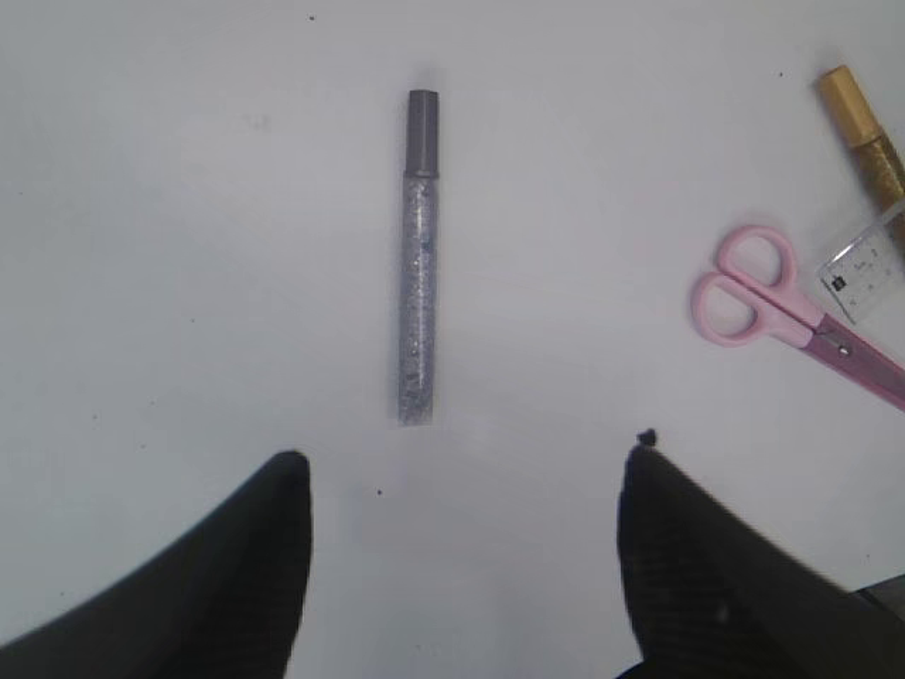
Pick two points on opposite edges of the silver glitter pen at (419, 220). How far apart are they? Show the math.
Actual size ≈ 12.7 cm
Edge pixels: (414, 425), (423, 91)
Apparent size = √((423 − 414)² + (425 − 91)²) = 334 px
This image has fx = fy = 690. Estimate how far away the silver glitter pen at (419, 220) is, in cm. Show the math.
Distance = focal length × actual size / apparent size = 690 × 12.7 / 334 = 26.2 cm
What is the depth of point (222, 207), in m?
0.265
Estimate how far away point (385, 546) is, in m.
0.286
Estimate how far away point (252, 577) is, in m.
0.090
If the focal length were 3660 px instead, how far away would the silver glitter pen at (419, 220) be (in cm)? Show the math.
Distance = focal length × actual size / apparent size = 3660 × 12.7 / 334 = 139.2 cm
